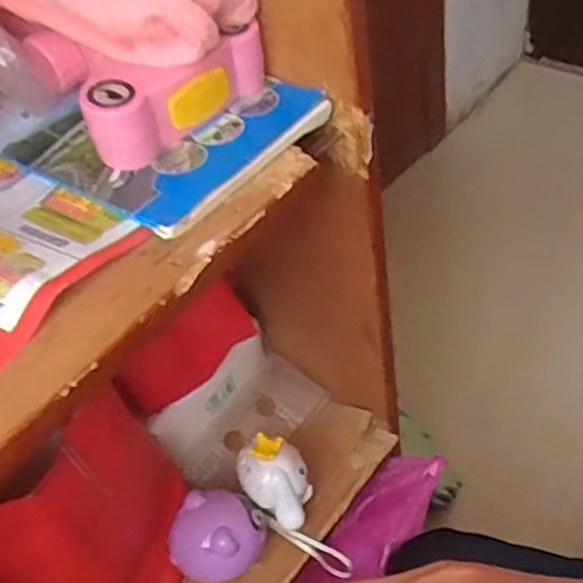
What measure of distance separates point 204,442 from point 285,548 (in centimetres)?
11.5

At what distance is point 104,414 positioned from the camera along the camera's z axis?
442 mm

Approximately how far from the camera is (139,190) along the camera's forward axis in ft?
1.32

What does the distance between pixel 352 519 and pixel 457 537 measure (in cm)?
10.1

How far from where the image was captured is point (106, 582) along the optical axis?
0.47 metres

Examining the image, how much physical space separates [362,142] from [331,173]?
4.0cm

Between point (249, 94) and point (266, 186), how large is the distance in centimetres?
7.7

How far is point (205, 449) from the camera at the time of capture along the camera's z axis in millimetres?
612

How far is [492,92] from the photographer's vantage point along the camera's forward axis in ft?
7.38

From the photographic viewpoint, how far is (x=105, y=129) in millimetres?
402

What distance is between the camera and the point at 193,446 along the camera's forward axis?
1.986ft

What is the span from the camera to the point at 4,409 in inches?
12.59

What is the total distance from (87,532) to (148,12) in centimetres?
29.0

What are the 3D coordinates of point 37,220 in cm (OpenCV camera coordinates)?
(-12.6, -3.2, 40.3)

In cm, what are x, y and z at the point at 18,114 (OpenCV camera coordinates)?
(-14.8, -9.5, 45.4)

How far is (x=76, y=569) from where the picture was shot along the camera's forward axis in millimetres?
446

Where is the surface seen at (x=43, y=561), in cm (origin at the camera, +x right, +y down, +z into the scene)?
(-14.3, 16.2, 42.8)
